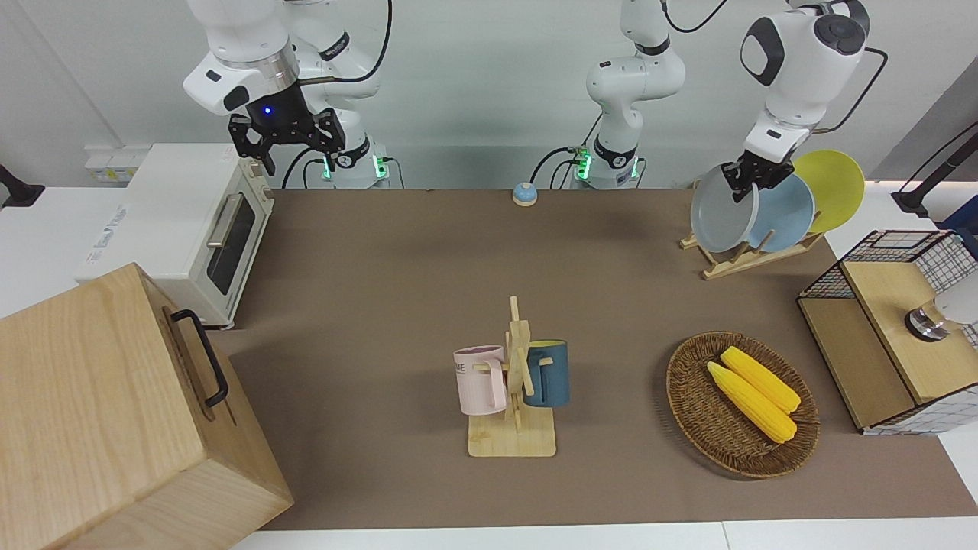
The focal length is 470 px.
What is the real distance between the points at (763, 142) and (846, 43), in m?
0.161
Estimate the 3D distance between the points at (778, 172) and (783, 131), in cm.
16.0
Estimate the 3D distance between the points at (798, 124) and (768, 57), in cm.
11.5
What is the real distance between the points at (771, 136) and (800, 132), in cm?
4.2
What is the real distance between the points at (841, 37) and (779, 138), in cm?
15.3
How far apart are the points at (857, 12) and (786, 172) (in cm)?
26.4
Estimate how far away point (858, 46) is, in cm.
64.5
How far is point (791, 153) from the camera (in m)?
0.805
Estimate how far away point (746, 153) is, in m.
0.848
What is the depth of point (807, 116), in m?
0.727
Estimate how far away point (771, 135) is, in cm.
75.5
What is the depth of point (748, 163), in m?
0.854
